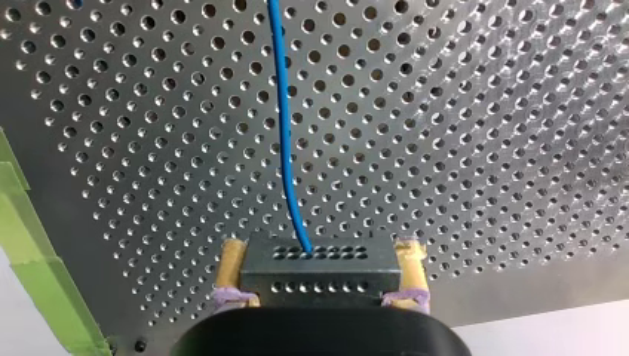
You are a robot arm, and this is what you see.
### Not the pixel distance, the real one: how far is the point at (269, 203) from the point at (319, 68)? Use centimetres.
~11.4 cm

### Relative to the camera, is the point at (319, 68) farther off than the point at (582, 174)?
nope

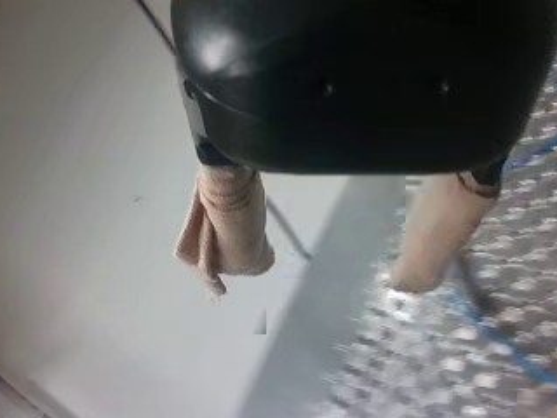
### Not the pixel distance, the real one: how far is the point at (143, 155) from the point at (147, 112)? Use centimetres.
~14.9 cm

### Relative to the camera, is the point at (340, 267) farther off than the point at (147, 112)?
nope

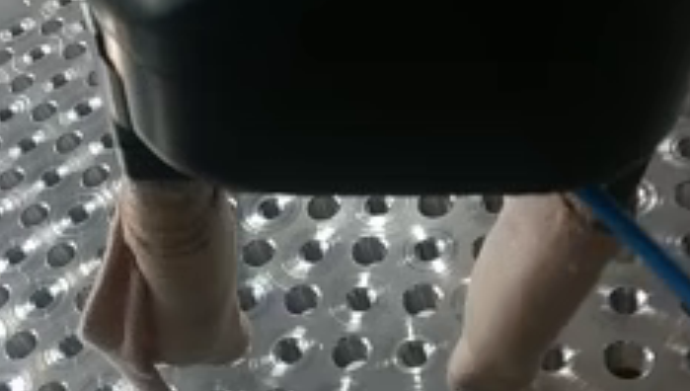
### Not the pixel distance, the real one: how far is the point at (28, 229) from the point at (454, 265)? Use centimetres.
~12.0 cm

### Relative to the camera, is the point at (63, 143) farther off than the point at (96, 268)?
yep

